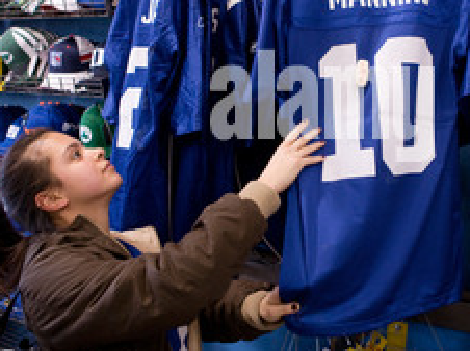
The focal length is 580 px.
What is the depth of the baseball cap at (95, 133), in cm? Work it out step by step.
Edges: (89, 106), (108, 157)
Actual size ≈ 18.6 cm
Size in the image = √((108 - 89)² + (157 - 106)²) = 54 px
Depth = focal length × actual size / size in the image = 580 × 18.6 / 54 = 199.8 cm
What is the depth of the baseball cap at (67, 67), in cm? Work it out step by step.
Edges: (75, 35), (64, 92)
Actual size ≈ 21.7 cm
Size in the image = √((75 - 64)² + (92 - 35)²) = 58 px
Depth = focal length × actual size / size in the image = 580 × 21.7 / 58 = 217.0 cm
